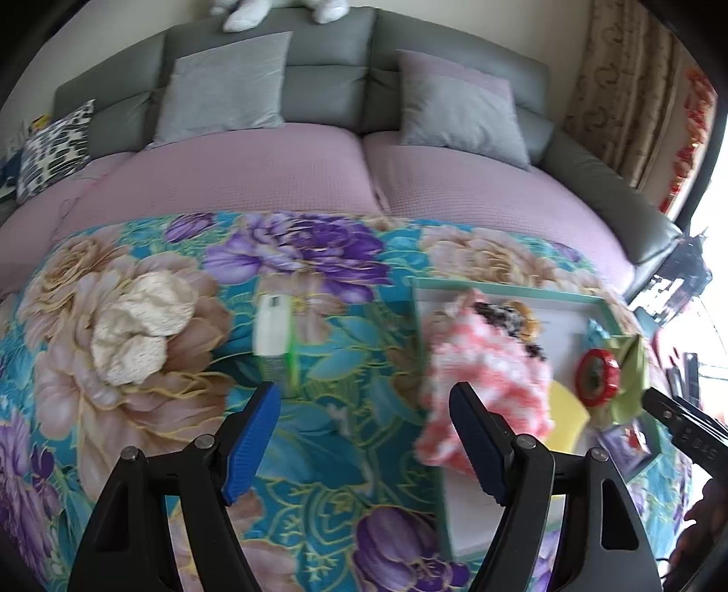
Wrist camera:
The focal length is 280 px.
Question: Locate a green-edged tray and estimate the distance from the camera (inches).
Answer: (510, 289), 10.3 inches

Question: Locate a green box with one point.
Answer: (275, 337)

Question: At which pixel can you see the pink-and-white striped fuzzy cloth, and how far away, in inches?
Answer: (487, 378), 5.7 inches

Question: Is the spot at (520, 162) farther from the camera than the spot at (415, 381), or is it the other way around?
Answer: the spot at (520, 162)

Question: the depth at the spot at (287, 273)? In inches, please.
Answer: roughly 10.7 inches

